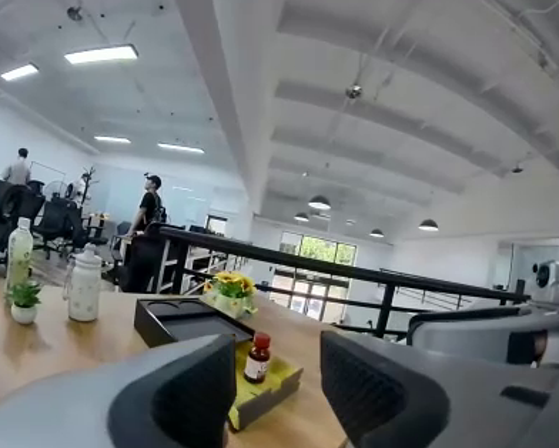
Of the small bottle at [254, 360] and the spot at pixel [204, 140], the one in front from the camera's view is the small bottle at [254, 360].
Along the camera's viewing axis, the spot at pixel [110, 69] is 285 cm out.
Out of the spot at pixel [153, 316] and the spot at pixel [244, 53], closest to the camera is the spot at pixel [153, 316].
